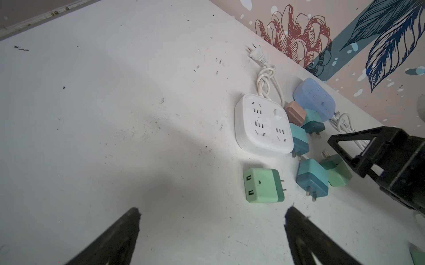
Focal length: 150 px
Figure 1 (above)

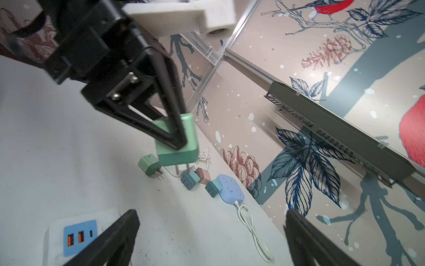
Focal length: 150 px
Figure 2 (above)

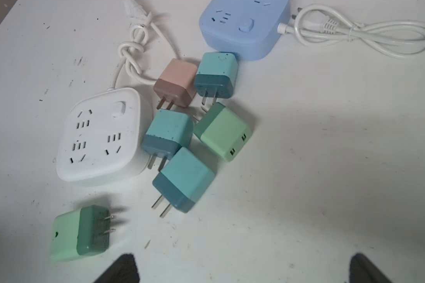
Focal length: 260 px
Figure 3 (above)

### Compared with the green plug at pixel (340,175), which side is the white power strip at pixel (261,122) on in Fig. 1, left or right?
Left.

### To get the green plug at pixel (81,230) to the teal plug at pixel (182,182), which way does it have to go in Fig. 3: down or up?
Up.

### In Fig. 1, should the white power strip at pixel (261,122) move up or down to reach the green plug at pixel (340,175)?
Down.

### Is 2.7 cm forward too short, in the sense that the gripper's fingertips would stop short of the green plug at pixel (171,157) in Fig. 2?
Yep.

